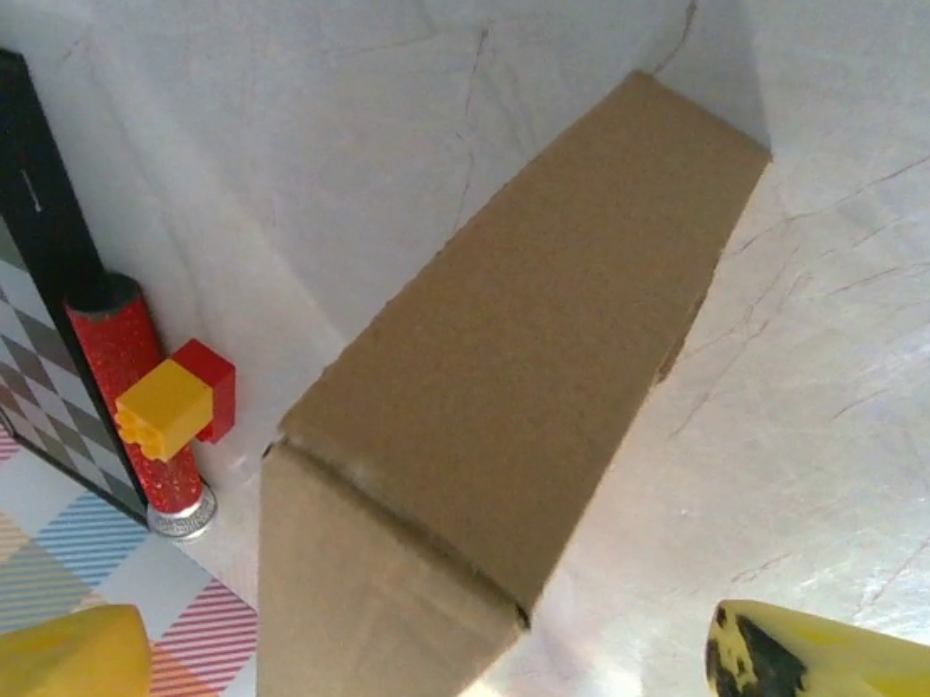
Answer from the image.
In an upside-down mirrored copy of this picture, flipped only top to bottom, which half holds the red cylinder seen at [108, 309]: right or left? left
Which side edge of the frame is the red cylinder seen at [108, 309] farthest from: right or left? right
